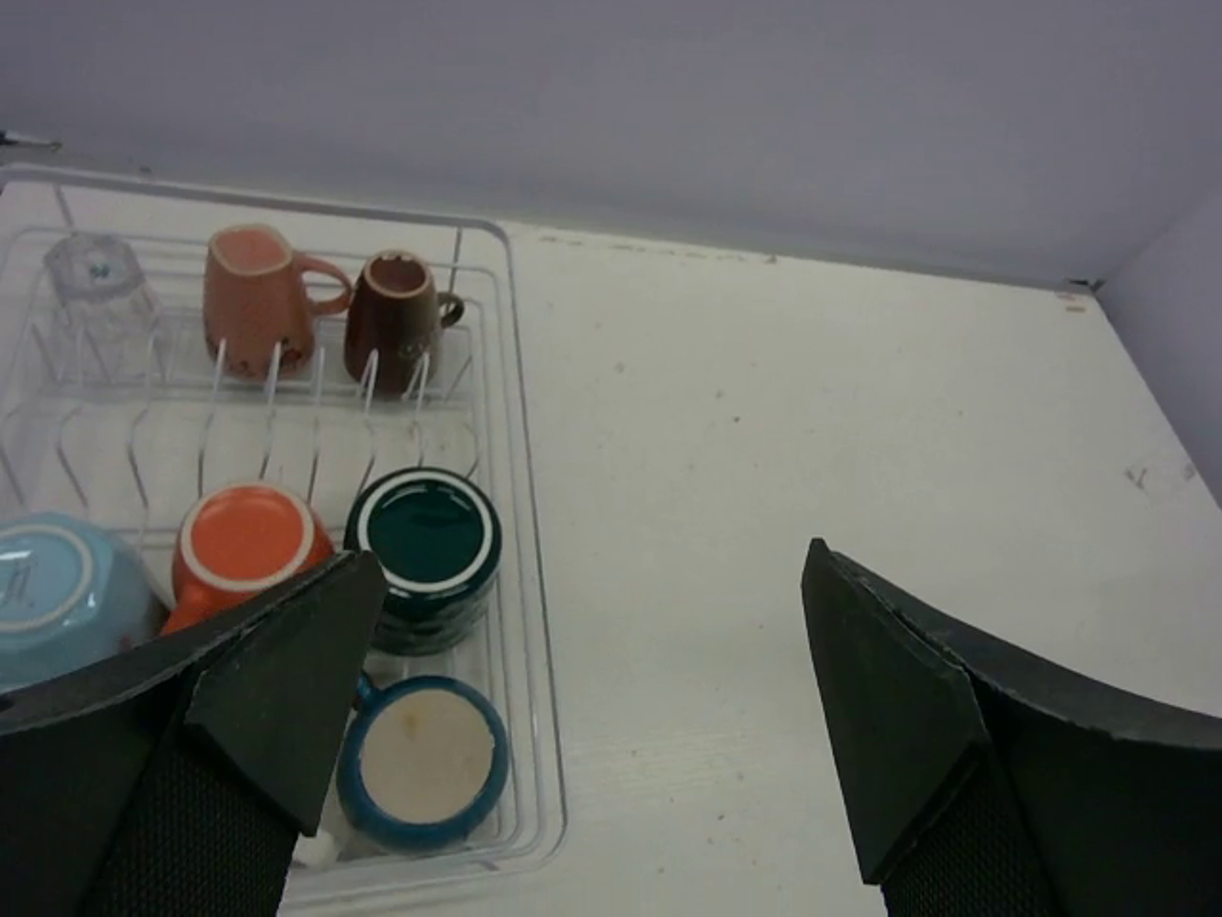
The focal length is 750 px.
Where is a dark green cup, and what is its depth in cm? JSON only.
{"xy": [426, 520], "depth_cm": 39.4}
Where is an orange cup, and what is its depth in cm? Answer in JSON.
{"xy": [249, 535], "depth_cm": 34.4}
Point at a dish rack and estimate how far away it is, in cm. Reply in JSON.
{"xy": [125, 425], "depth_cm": 48.3}
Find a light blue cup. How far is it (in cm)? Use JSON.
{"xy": [79, 600], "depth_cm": 30.1}
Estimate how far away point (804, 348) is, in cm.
69.8
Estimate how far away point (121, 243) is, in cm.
44.8
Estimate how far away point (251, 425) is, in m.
0.51
